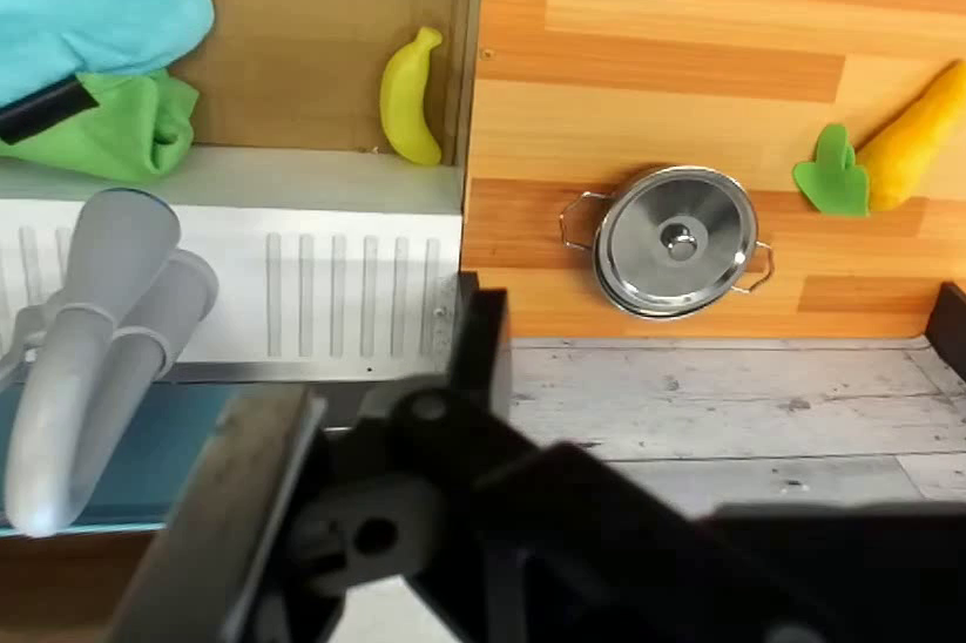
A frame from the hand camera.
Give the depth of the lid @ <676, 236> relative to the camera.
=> 54.2 cm
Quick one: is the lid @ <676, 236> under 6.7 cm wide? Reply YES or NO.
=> NO
